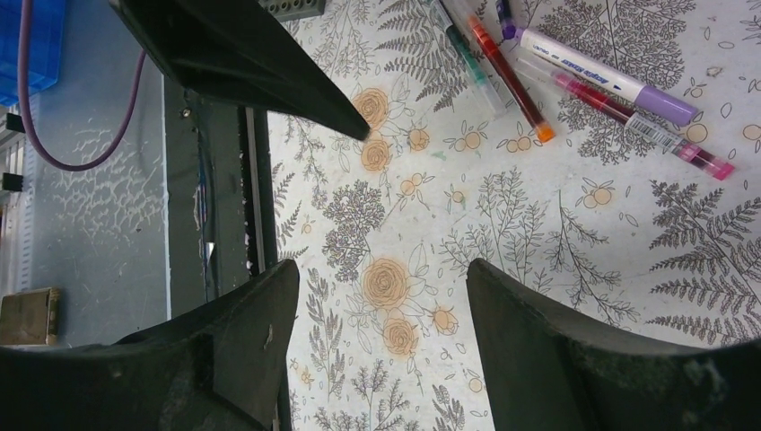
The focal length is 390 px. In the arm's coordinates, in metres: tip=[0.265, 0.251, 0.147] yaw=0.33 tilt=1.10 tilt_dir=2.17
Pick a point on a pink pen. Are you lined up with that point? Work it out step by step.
Pink pen: pixel (646, 126)
Going straight down, the gripper lands at: (479, 274)
Gap right in the picture ≈ 0.106 m
Gap up in the picture ≈ 0.085 m
Picture right, in the arm's axes = (cos(yaw), sin(yaw)) = (cos(0.33), sin(0.33)) = (0.946, 0.324)
Picture up, in the arm's axes = (-sin(yaw), cos(yaw)) = (-0.324, 0.946)
Move = gap right × picture right + gap up × picture up = 0.106 × (0.946, 0.324) + 0.085 × (-0.324, 0.946) = (0.073, 0.115) m
New position = tip + move = (0.265, 0.251) + (0.073, 0.115) = (0.338, 0.366) m
Length of the move = √(0.073² + 0.115²) = 0.136 m
Lined up (within 0.02 m)? 0.136 ≥ 0.02, so no
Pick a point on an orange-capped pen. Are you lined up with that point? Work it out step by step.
Orange-capped pen: pixel (512, 81)
Going straight down, the gripper lands at: (479, 274)
Gap right in the picture ≈ 0.031 m
Gap up in the picture ≈ 0.132 m
Picture right, in the arm's axes = (cos(yaw), sin(yaw)) = (cos(0.33), sin(0.33)) = (0.946, 0.324)
Picture up, in the arm's axes = (-sin(yaw), cos(yaw)) = (-0.324, 0.946)
Move = gap right × picture right + gap up × picture up = 0.031 × (0.946, 0.324) + 0.132 × (-0.324, 0.946) = (-0.013, 0.135) m
New position = tip + move = (0.265, 0.251) + (-0.013, 0.135) = (0.252, 0.386) m
Length of the move = √((-0.013)² + 0.135²) = 0.136 m
Lined up (within 0.02 m)? 0.136 ≥ 0.02, so no
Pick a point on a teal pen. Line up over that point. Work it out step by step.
Teal pen: pixel (467, 54)
Going straight down, the gripper lands at: (479, 274)
Gap right in the picture ≈ 0.001 m
Gap up in the picture ≈ 0.161 m
Picture right, in the arm's axes = (cos(yaw), sin(yaw)) = (cos(0.33), sin(0.33)) = (0.946, 0.324)
Picture up, in the arm's axes = (-sin(yaw), cos(yaw)) = (-0.324, 0.946)
Move = gap right × picture right + gap up × picture up = 0.001 × (0.946, 0.324) + 0.161 × (-0.324, 0.946) = (-0.051, 0.153) m
New position = tip + move = (0.265, 0.251) + (-0.051, 0.153) = (0.214, 0.404) m
Length of the move = √((-0.051)² + 0.153²) = 0.161 m
Lined up before the move (within 0.02 m)? 0.161 ≥ 0.02, so no
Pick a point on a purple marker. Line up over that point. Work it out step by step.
Purple marker: pixel (610, 75)
Going straight down, the gripper lands at: (479, 274)
Gap right in the picture ≈ 0.090 m
Gap up in the picture ≈ 0.120 m
Picture right, in the arm's axes = (cos(yaw), sin(yaw)) = (cos(0.33), sin(0.33)) = (0.946, 0.324)
Picture up, in the arm's axes = (-sin(yaw), cos(yaw)) = (-0.324, 0.946)
Move = gap right × picture right + gap up × picture up = 0.090 × (0.946, 0.324) + 0.120 × (-0.324, 0.946) = (0.046, 0.143) m
New position = tip + move = (0.265, 0.251) + (0.046, 0.143) = (0.311, 0.394) m
Length of the move = √(0.046² + 0.143²) = 0.150 m
Lined up before the move (within 0.02 m)? 0.150 ≥ 0.02, so no
